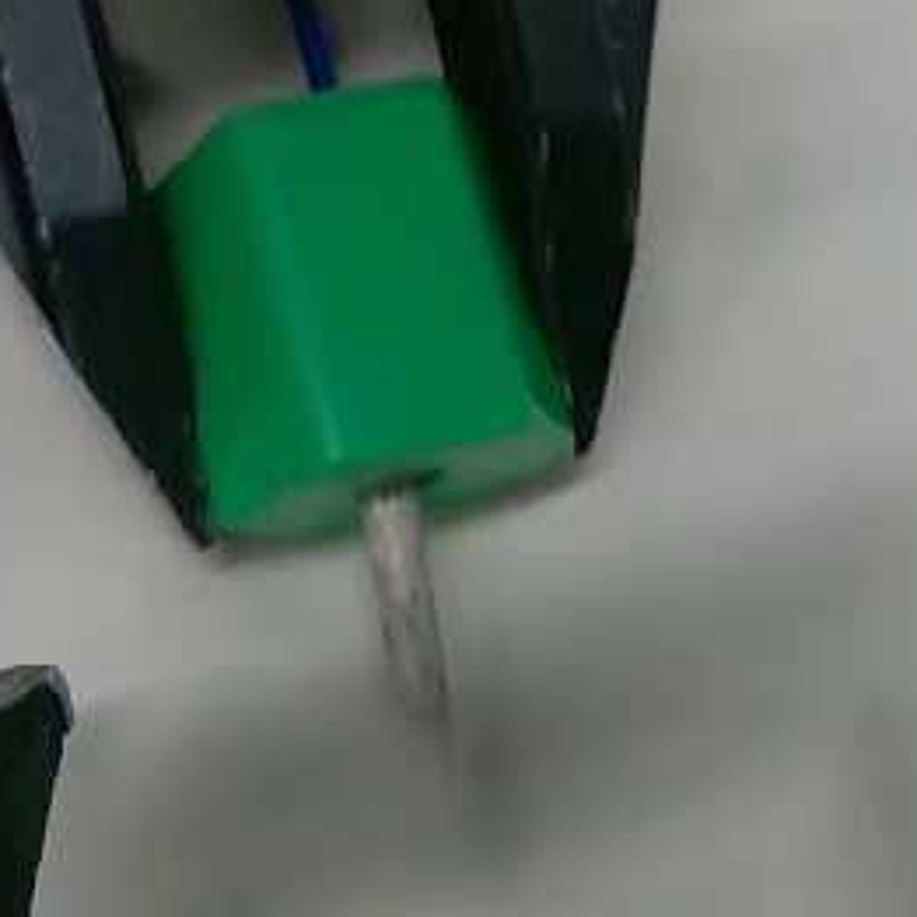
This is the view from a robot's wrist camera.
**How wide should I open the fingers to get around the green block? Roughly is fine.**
approx. 27 millimetres

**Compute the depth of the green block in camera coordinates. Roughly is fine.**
approx. 105 millimetres

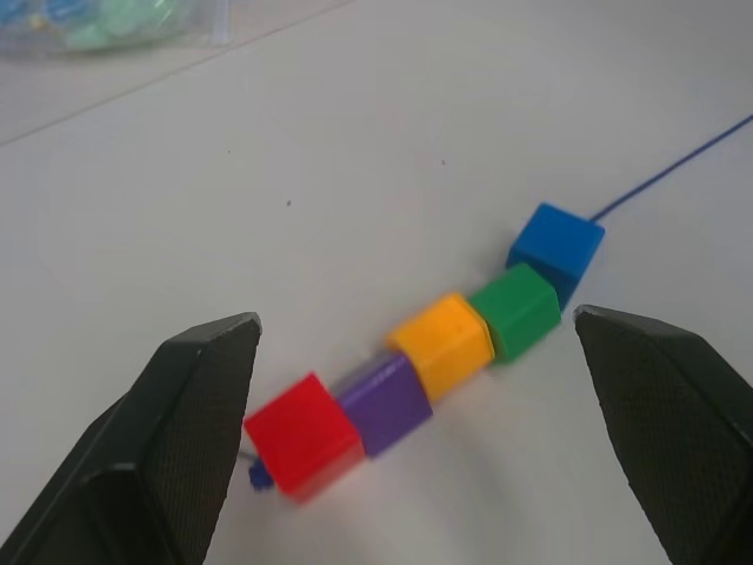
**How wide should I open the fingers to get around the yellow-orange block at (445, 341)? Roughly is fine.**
approx. 33 millimetres

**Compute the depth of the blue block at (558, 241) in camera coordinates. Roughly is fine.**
approx. 200 millimetres

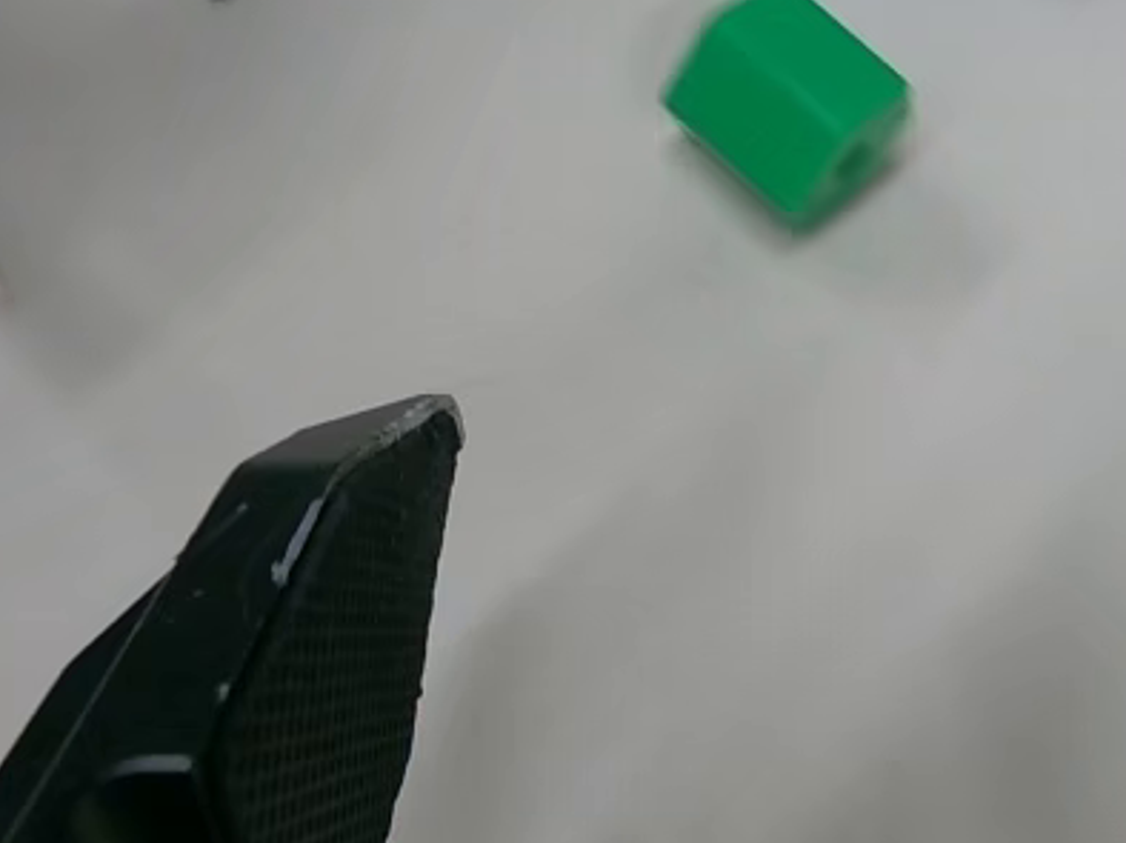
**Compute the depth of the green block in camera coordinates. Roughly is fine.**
approx. 169 millimetres

